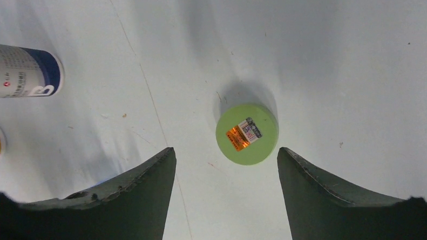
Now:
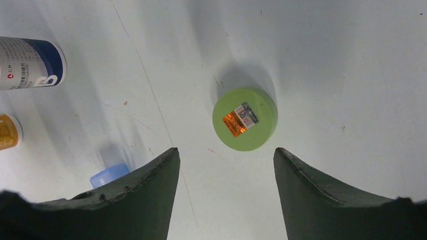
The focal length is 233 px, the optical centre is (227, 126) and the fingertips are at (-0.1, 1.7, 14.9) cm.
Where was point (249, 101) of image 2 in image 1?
[252, 116]
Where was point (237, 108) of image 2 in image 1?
[241, 123]
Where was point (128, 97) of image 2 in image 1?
[128, 109]
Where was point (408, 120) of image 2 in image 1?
[400, 137]
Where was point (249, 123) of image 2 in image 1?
[252, 138]
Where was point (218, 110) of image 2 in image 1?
[222, 124]
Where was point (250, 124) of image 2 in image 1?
[253, 139]
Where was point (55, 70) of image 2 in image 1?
[52, 81]
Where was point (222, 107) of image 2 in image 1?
[226, 121]
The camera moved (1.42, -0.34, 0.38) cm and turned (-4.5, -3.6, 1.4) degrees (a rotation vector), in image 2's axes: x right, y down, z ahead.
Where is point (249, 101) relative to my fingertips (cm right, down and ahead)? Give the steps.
Match in image 1: (252, 116)
Lens distortion: small
With the camera's turn undone = (252, 116) rotated by (4.5, 3.6, -1.4) degrees = (267, 97)
Shift in x = 267 - 249 = 18 px
Pixels from centre = 267 - 227 = 40 px
Depth = (focal length * move right - pixels from centre * move ahead) / shift = (233 * 1.42 - 40 * 0.38) / 18 = (330.86 - 15.2) / 18 = 315.66 / 18 = 17.5 cm
Right of the camera = (x - centre x) * depth / focal length = (249 - 227) * 17.5 / 233 = 1.7 cm
Down from the camera = (y - centre y) * depth / focal length = (101 - 126) * 17.5 / 233 = -1.9 cm
Offset = (right, down, depth) - fingertips = (1.7, -1.9, 17.5) - (-0.1, 1.7, 14.9) = (1.8, -3.6, 2.6) cm
Between the fingers? no
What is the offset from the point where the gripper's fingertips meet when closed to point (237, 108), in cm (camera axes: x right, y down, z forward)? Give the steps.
Match in image 1: (241, 123)
Lens distortion: small
With the camera's turn undone = (241, 123) rotated by (4.5, 3.6, -1.4) degrees = (256, 104)
Shift in x = 256 - 237 = 19 px
Pixels from centre = 256 - 227 = 29 px
Depth = (focal length * move right - pixels from centre * move ahead) / shift = (233 * 1.42 - 29 * 0.38) / 19 = (330.86 - 11.02) / 19 = 319.84 / 19 = 16.8 cm
Right of the camera = (x - centre x) * depth / focal length = (237 - 227) * 16.8 / 233 = 0.7 cm
Down from the camera = (y - centre y) * depth / focal length = (108 - 126) * 16.8 / 233 = -1.3 cm
Offset = (right, down, depth) - fingertips = (0.7, -1.3, 16.8) - (-0.1, 1.7, 14.9) = (0.8, -3.0, 1.9) cm
Between the fingers? no
